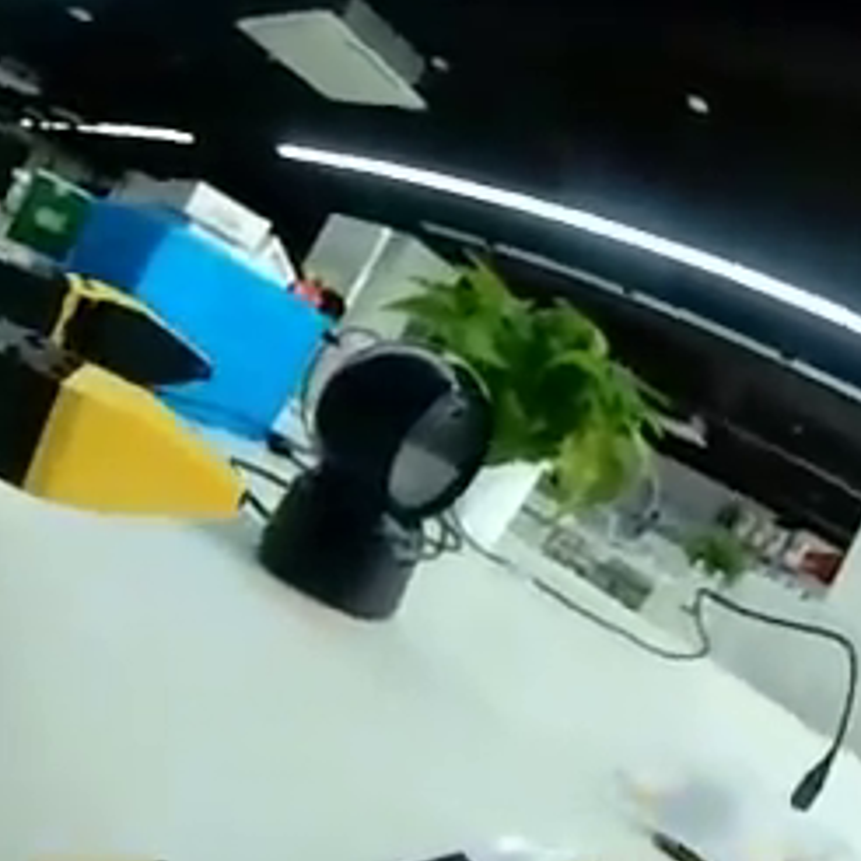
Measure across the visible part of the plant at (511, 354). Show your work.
Real span: about 32.4 cm
Endpoints: (451, 282), (624, 488)
Span in pixels = sqrt((624 - 451)^2 + (488 - 282)^2) = 269 px
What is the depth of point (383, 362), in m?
0.362
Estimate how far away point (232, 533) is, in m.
0.406
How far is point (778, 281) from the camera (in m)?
3.498
